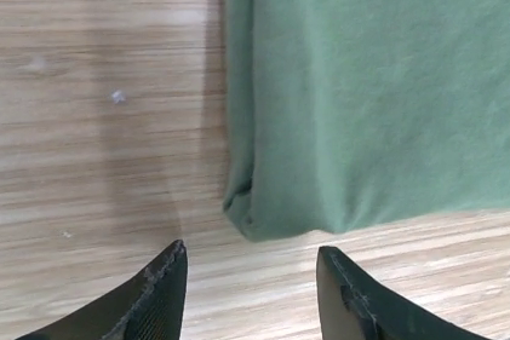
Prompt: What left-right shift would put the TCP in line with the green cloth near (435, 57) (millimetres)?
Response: right: 59

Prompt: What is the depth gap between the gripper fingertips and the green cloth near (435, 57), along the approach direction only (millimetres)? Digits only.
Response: 52

